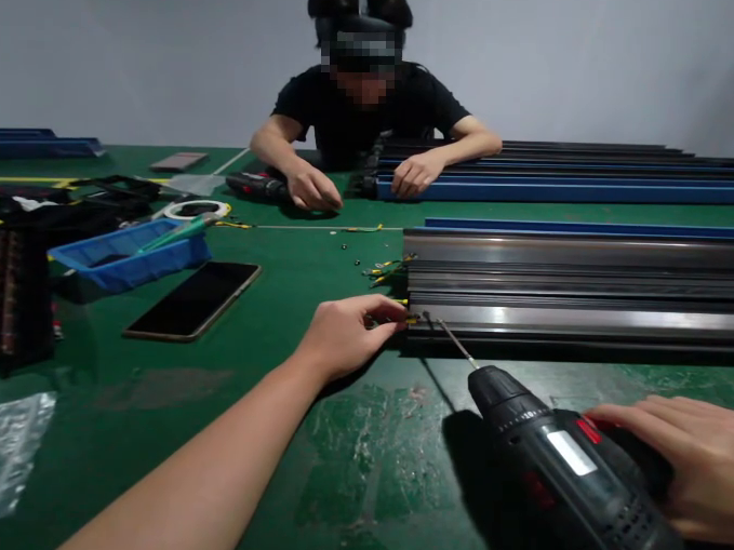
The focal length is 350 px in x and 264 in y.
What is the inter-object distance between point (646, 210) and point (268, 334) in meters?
0.801

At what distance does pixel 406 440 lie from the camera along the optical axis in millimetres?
270

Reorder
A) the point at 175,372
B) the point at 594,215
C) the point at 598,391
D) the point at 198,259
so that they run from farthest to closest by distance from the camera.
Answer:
the point at 594,215 → the point at 198,259 → the point at 175,372 → the point at 598,391

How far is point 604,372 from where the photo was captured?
31.2cm

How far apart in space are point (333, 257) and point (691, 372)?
1.565 feet

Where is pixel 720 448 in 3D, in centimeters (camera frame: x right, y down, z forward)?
(19.3, 12.6, 15.2)

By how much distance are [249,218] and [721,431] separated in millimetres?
699

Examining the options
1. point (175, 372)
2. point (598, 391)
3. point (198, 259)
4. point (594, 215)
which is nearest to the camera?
point (598, 391)

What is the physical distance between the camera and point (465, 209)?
2.306 ft

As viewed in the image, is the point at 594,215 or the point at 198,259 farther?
the point at 594,215

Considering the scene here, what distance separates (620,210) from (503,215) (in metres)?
0.259

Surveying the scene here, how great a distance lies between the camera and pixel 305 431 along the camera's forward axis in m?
0.288

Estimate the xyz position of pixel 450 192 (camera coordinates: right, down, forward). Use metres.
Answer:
(0.170, -0.220, 0.706)

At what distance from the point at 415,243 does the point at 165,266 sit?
32.9cm

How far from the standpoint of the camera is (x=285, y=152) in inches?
29.14

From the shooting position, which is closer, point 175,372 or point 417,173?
point 175,372

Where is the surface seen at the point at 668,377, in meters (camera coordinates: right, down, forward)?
(0.304, 0.137, 0.298)

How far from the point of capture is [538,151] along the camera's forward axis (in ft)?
2.937

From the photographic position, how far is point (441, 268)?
1.486 feet

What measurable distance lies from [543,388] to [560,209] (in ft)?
1.807

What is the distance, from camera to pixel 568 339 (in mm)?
336

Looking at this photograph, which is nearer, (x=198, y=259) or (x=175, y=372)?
(x=175, y=372)

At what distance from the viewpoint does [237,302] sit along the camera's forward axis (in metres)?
0.447
